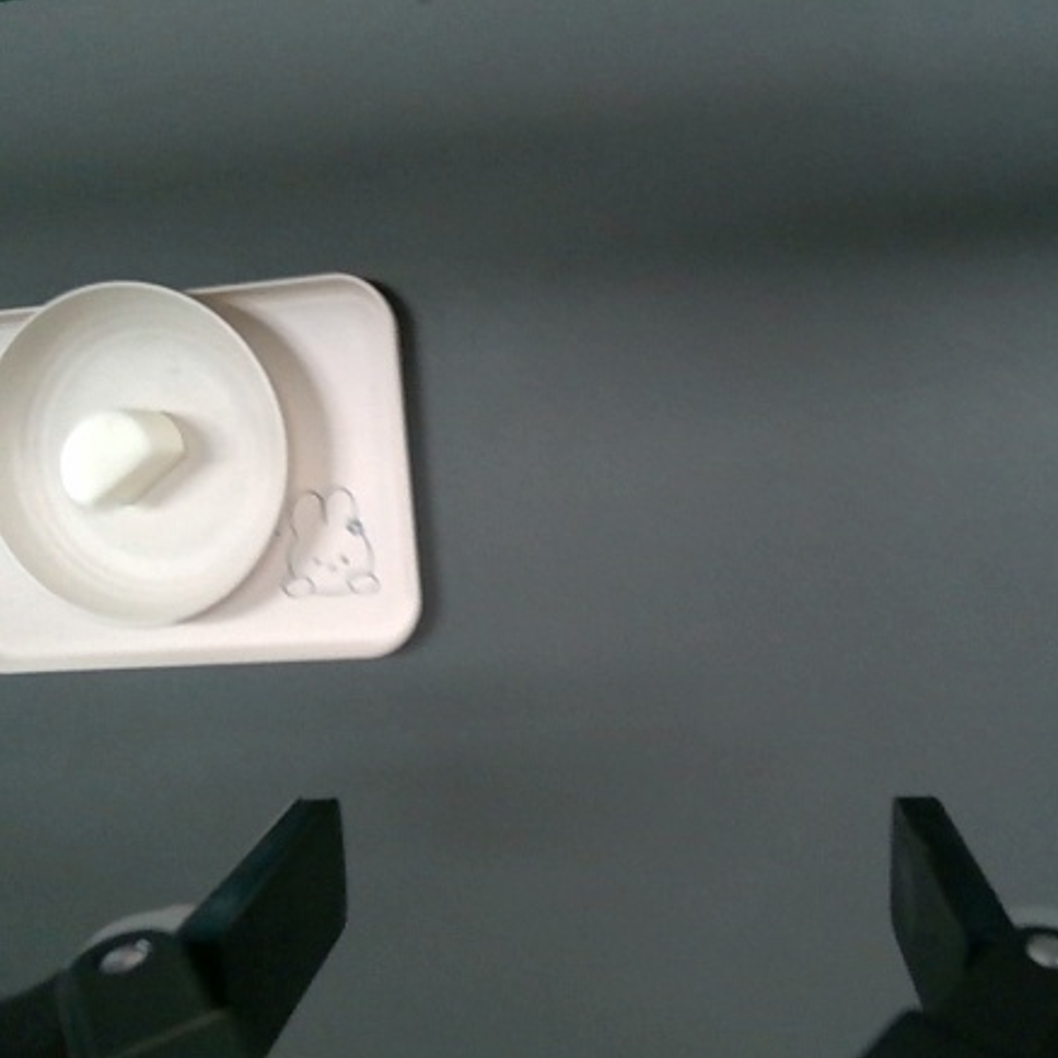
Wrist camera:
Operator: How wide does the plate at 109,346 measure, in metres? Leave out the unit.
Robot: 0.195
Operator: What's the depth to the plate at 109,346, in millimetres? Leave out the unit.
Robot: 558
